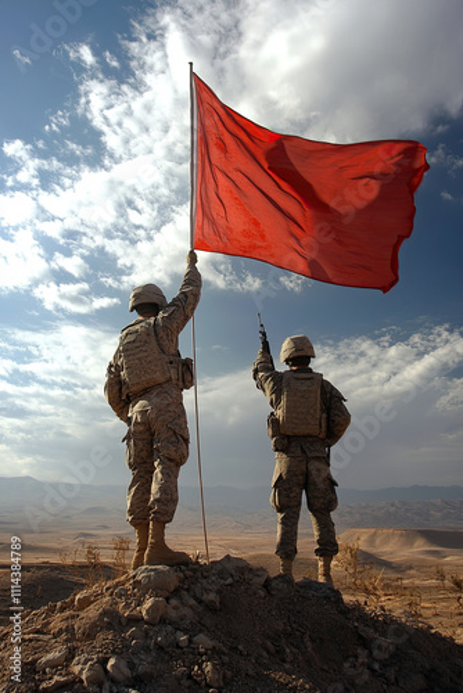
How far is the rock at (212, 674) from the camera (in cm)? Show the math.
Edge pixels: (210, 661), (217, 688)
Real size ≈ 17.8 cm
Size in pixels = sqrt((217 - 210)^2 + (688 - 661)^2) = 28 px
Focal length ≈ 450 px
Depth = focal length * real size / size in pixels = 450 * 17.8 / 28 = 286.1 cm
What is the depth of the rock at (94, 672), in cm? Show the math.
Edge pixels: (92, 661), (92, 686)
Real size ≈ 15.2 cm
Size in pixels = 686 - 661 = 25 px
Depth = focal length * real size / size in pixels = 450 * 15.2 / 25 = 273.6 cm
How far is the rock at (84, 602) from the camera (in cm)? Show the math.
Edge pixels: (74, 599), (94, 599)
Real size ≈ 17.2 cm
Size in pixels = 94 - 74 = 20 px
Depth = focal length * real size / size in pixels = 450 * 17.2 / 20 = 387.0 cm
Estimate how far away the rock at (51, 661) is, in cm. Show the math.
Edge pixels: (35, 665), (67, 655)
Real size ≈ 21.4 cm
Size in pixels = sqrt((67 - 35)^2 + (665 - 655)^2) = 34 px
Depth = focal length * real size / size in pixels = 450 * 21.4 / 34 = 283.2 cm
